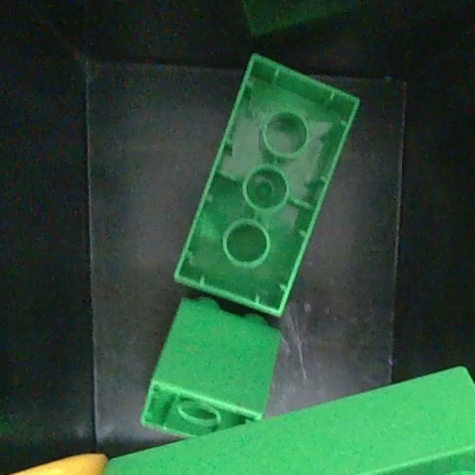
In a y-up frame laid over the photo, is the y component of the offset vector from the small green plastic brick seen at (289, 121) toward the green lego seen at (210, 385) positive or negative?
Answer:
negative
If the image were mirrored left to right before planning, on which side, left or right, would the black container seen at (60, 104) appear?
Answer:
right
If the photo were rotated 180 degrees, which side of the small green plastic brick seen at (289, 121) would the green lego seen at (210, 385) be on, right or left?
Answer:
right
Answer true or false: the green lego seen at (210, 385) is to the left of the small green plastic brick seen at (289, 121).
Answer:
true
